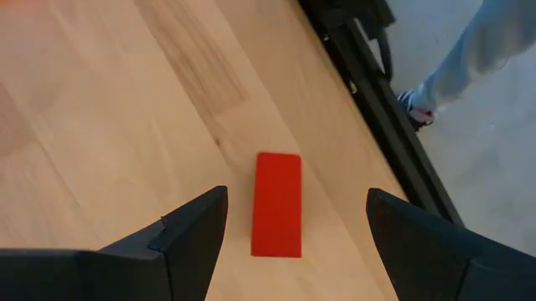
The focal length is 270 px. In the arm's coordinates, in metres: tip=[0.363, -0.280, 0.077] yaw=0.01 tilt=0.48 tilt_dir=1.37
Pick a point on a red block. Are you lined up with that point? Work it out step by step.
Red block: pixel (278, 205)
Where the gripper would land: (274, 195)
Gap right in the picture ≈ 0.003 m
Gap up in the picture ≈ -0.006 m
Picture right, in the arm's axes = (cos(yaw), sin(yaw)) = (cos(0.01), sin(0.01)) = (1.000, 0.010)
Picture up, in the arm's axes = (-sin(yaw), cos(yaw)) = (-0.010, 1.000)
Move = gap right × picture right + gap up × picture up = 0.003 × (1.000, 0.010) + (-0.006) × (-0.010, 1.000) = (0.003, -0.006) m
New position = tip + move = (0.363, -0.280) + (0.003, -0.006) = (0.366, -0.286) m
Length of the move = √(0.003² + (-0.006)²) = 0.007 m
Lined up (within 0.02 m)? 0.007 < 0.02, so yes
